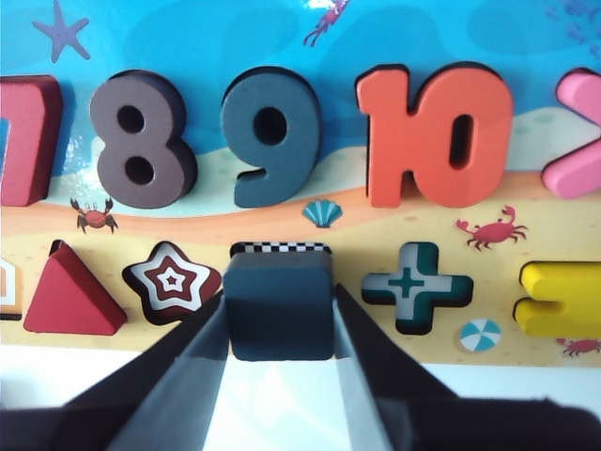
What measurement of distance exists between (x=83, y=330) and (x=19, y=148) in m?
0.065

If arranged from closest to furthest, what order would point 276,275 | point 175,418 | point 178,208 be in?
point 175,418
point 276,275
point 178,208

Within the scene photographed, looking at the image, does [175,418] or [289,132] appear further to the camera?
[289,132]

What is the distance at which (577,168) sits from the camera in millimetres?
115

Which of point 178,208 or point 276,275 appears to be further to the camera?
point 178,208

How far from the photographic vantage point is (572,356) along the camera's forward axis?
0.482ft

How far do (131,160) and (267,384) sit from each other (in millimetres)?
105

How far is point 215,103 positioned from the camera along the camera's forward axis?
124mm

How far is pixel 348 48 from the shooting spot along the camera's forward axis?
115 millimetres

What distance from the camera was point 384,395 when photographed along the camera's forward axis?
64mm

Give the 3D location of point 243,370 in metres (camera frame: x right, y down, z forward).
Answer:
(-0.025, 0.060, 0.175)

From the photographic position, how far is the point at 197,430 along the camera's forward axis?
0.090m

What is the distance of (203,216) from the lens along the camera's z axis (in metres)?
0.139

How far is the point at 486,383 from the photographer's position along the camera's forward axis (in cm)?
16.0

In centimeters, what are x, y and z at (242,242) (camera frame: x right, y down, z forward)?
(-2.1, 0.6, 14.1)

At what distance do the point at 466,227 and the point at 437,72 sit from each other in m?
0.047

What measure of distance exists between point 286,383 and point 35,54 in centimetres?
14.4

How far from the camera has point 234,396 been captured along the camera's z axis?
180mm

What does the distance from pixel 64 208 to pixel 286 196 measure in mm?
77

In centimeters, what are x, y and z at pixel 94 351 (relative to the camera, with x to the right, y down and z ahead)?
(-8.3, 5.0, 16.9)

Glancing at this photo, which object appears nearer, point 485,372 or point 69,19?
point 69,19

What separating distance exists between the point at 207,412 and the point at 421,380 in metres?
0.052

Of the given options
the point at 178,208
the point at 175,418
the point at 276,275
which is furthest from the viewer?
the point at 178,208
